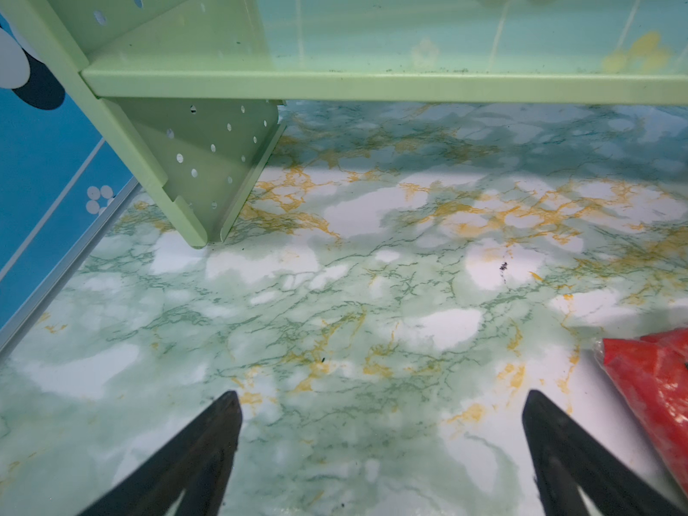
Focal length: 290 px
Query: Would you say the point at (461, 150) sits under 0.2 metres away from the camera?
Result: no
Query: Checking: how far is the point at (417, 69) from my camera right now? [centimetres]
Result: 11.2
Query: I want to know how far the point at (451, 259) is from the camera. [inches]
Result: 8.2
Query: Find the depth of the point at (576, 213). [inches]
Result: 8.5
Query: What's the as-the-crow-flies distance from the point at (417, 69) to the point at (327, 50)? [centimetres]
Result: 4.6
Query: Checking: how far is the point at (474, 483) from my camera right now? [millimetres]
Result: 135
